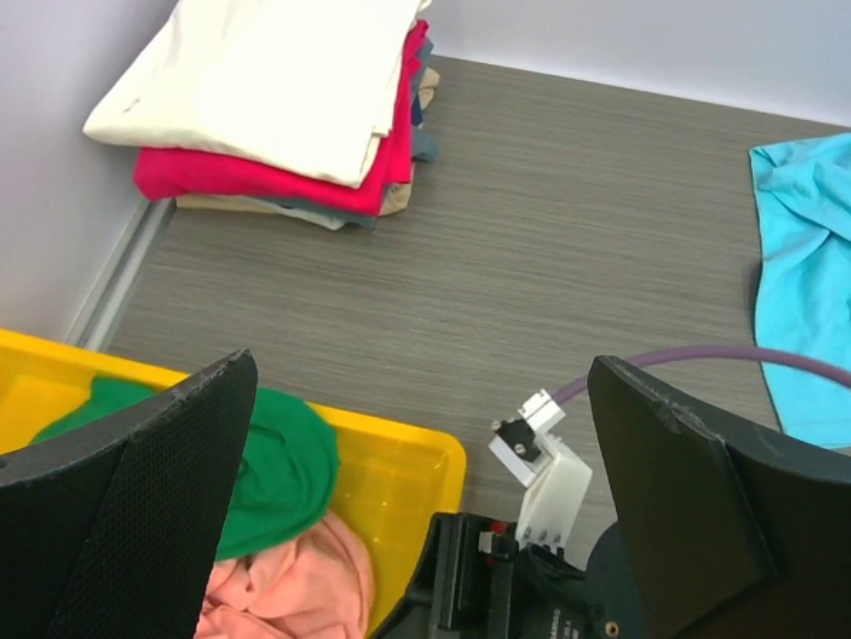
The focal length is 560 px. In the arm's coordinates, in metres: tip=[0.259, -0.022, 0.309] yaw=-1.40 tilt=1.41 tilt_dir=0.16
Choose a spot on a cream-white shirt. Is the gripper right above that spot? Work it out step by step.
Cream-white shirt: pixel (268, 62)
Where the gripper would land: (407, 531)
Error right in the picture ≈ -0.125 m
Error up in the picture ≈ 0.345 m
Picture right, in the arm's axes = (cos(yaw), sin(yaw)) = (cos(-1.40), sin(-1.40)) = (0.170, -0.985)
Picture up, in the arm's axes = (-sin(yaw), cos(yaw)) = (0.985, 0.170)
Move = error right × picture right + error up × picture up = -0.125 × (0.170, -0.985) + 0.345 × (0.985, 0.170) = (0.319, 0.182) m
New position = tip + move = (0.259, -0.022) + (0.319, 0.182) = (0.578, 0.160) m
Distance to move = √(0.319² + 0.182²) = 0.367 m
Lined up (within 0.02 m)? 0.367 ≥ 0.02, so no
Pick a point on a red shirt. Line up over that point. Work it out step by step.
Red shirt: pixel (268, 176)
Where the gripper would land: (407, 531)
Error right in the picture ≈ -0.116 m
Error up in the picture ≈ 0.244 m
Picture right, in the arm's axes = (cos(yaw), sin(yaw)) = (cos(-1.40), sin(-1.40)) = (0.170, -0.985)
Picture up, in the arm's axes = (-sin(yaw), cos(yaw)) = (0.985, 0.170)
Move = error right × picture right + error up × picture up = -0.116 × (0.170, -0.985) + 0.244 × (0.985, 0.170) = (0.221, 0.156) m
New position = tip + move = (0.259, -0.022) + (0.221, 0.156) = (0.480, 0.134) m
Distance to move = √(0.221² + 0.156²) = 0.271 m
Lined up before the move (within 0.02 m)? 0.271 ≥ 0.02, so no
